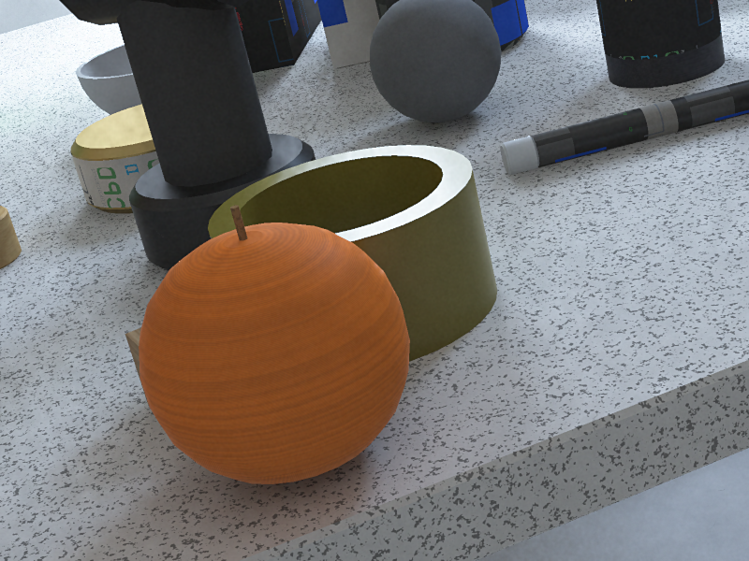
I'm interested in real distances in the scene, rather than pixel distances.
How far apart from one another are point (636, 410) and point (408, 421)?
0.233 ft

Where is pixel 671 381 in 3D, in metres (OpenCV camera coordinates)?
(0.090, 0.031, 0.426)

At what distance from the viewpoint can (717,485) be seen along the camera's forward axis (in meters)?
1.631

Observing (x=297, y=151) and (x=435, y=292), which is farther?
(x=297, y=151)

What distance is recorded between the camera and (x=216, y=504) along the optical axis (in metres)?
0.419

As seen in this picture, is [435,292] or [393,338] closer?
[393,338]

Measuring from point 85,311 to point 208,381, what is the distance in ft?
0.715

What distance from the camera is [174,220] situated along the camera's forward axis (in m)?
0.585

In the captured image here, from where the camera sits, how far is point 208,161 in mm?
589

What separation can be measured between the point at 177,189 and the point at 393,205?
4.22 inches

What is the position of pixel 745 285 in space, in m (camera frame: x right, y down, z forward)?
(0.125, 0.002, 0.474)

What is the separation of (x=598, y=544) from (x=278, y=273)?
1258 millimetres

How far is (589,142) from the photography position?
2.025 feet

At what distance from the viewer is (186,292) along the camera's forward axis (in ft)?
1.290

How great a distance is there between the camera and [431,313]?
47.6 cm

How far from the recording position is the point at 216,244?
408 mm

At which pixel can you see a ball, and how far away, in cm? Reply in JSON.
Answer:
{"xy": [434, 58], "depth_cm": 67.7}

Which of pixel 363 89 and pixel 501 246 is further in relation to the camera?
pixel 363 89
